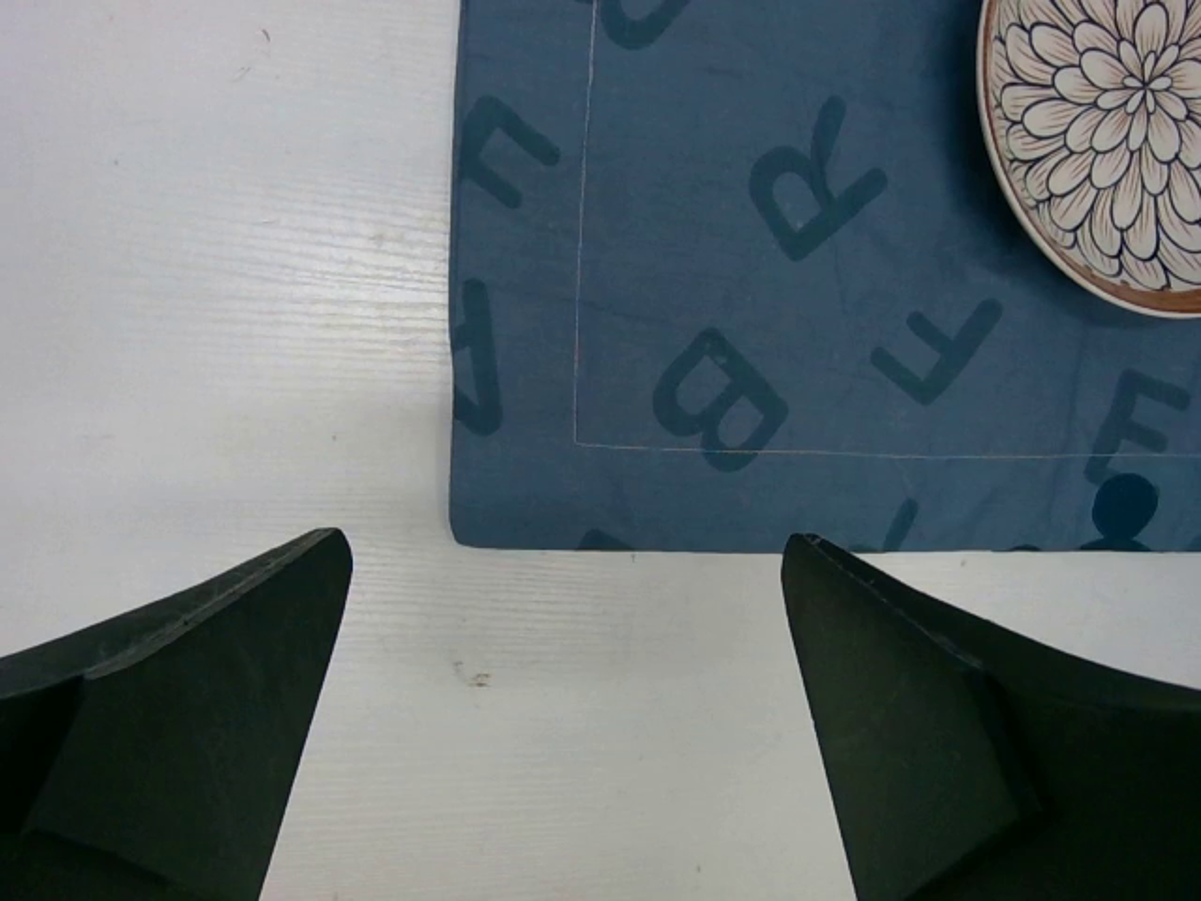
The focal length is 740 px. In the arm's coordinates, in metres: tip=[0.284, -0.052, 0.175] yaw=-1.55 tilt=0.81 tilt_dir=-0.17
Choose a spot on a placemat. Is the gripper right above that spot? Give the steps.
Placemat: pixel (757, 308)
Where the gripper would land: (507, 470)
Gap right in the image: about 0.106 m
Gap up in the image: about 0.068 m
Image right, in the arm's axes = (cos(yaw), sin(yaw)) = (cos(-1.55), sin(-1.55)) = (0.021, -1.000)
Image up, in the arm's axes = (-sin(yaw), cos(yaw)) = (1.000, 0.021)
Move = gap right * image right + gap up * image up = 0.106 * (0.021, -1.000) + 0.068 * (1.000, 0.021) = (0.070, -0.105) m
Target = tip + move = (0.284, -0.052) + (0.070, -0.105) = (0.354, -0.157) m
Length of the move = sqrt(0.070^2 + (-0.105)^2) = 0.126 m
Lined up (within 0.02 m)? 0.126 >= 0.02, so no
